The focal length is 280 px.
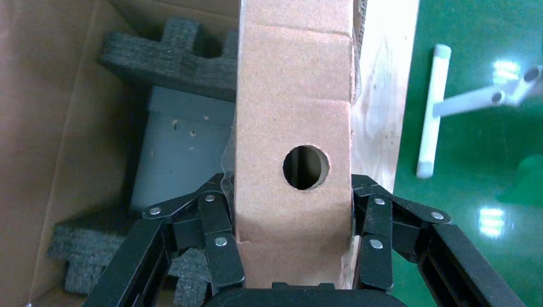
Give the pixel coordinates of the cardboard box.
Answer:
(294,160)

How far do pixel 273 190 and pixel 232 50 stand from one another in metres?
0.310

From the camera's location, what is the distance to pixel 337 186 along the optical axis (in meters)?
0.123

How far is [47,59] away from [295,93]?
0.310 m

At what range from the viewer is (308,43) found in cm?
12.1

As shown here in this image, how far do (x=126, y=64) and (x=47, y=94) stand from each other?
0.091m

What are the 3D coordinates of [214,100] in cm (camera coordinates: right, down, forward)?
(-9.2, -8.7, 43.5)

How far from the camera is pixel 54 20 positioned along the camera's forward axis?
290mm

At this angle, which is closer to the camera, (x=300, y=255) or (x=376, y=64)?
(x=300, y=255)

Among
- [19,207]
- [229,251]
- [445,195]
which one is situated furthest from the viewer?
[445,195]

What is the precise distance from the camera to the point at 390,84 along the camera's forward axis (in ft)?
1.535

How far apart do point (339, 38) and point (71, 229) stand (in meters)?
0.393

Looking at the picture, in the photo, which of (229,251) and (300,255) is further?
(300,255)

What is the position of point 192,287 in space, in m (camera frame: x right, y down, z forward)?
(-0.105, 0.170, 0.361)

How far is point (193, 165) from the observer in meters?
0.457

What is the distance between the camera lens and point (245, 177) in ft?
0.386

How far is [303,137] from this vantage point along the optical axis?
12.0 cm

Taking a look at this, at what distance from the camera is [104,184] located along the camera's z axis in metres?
0.429
